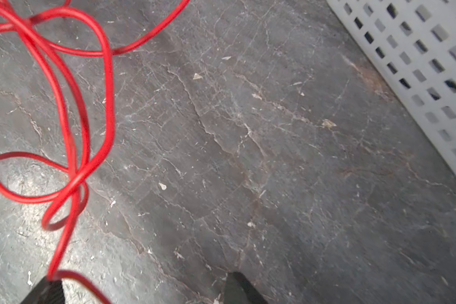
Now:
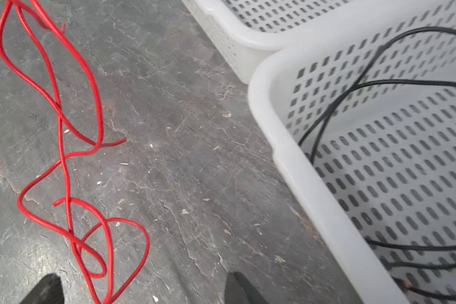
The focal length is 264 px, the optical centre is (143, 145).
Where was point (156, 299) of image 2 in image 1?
[164, 186]
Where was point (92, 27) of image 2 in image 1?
out of view
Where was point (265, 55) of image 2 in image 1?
out of view
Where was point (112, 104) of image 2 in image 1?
out of view
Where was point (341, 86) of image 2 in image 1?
out of view
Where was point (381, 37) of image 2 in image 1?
out of view
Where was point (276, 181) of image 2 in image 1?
[323, 26]
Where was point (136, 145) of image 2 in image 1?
out of view
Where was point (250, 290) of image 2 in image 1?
on the gripper
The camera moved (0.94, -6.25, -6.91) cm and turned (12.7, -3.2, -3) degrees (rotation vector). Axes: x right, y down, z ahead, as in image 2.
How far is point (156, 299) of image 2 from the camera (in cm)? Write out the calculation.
Same point in image 1: (164, 186)
Lens distortion: small, but non-square pixels can throw off triangulation
Depth by eye: about 23.3 cm
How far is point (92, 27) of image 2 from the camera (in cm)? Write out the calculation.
Same point in image 1: out of view, so can't triangulate
Depth by eye: about 39.3 cm
